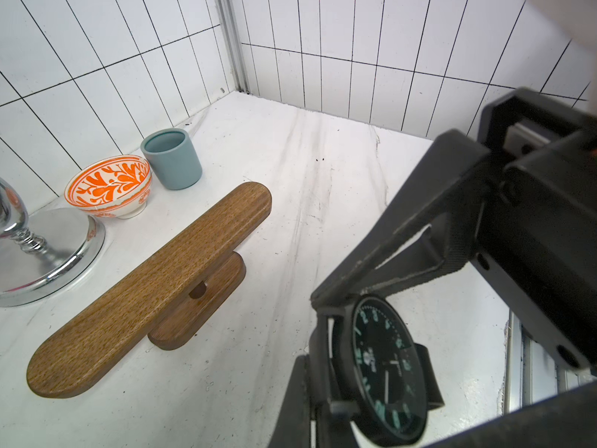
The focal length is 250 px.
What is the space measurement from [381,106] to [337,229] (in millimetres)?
393

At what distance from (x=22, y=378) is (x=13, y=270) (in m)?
0.13

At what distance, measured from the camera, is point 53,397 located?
19.4 centimetres

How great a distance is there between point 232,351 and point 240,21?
2.414 feet

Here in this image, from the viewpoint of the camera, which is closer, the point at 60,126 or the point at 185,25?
the point at 60,126

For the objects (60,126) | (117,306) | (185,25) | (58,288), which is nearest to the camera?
(117,306)

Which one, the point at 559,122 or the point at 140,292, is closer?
the point at 559,122

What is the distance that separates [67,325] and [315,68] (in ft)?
2.15

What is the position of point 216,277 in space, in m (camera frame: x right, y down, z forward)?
(-0.098, 0.061, 0.309)

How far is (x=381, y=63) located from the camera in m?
0.55

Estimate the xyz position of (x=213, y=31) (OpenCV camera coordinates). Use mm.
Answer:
(-213, -458, 653)

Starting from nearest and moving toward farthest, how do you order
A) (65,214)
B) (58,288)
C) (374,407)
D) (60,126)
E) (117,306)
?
(374,407) → (117,306) → (58,288) → (65,214) → (60,126)

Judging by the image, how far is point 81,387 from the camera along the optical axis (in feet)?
0.65

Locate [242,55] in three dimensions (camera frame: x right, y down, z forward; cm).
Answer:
(-15.5, -44.7, 72.0)

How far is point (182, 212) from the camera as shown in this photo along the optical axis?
0.40 m

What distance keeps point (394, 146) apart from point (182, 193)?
39.7cm

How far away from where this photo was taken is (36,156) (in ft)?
1.50

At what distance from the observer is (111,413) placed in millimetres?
246

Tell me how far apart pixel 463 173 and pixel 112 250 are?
0.43 meters

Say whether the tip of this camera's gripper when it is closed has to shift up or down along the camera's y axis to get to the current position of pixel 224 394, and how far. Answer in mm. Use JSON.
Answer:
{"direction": "down", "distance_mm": 105}

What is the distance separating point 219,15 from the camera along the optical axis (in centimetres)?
65.3

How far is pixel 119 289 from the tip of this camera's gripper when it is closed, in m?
0.21

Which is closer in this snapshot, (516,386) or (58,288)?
(516,386)

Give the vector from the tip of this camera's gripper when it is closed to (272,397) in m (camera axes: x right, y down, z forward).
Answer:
(-0.029, 0.106, 0.149)

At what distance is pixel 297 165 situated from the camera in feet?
1.52

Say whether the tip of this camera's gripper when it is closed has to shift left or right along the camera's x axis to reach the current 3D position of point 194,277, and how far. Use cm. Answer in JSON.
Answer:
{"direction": "left", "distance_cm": 10.6}

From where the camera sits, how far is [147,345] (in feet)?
0.92
